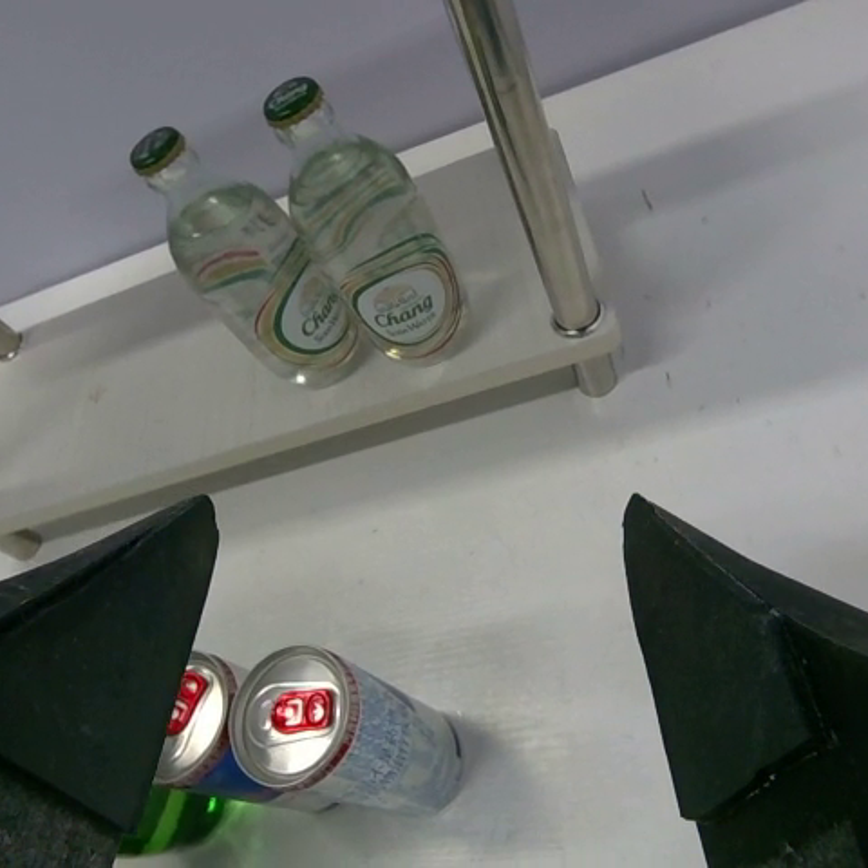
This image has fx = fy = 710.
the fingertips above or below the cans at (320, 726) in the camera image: above
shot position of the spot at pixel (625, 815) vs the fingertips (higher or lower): lower
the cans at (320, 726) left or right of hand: left
